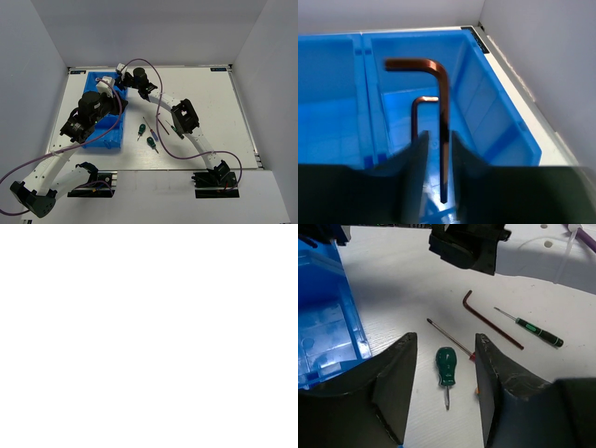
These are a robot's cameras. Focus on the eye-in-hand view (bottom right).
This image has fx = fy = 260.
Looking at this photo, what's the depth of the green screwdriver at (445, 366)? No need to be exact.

403 mm

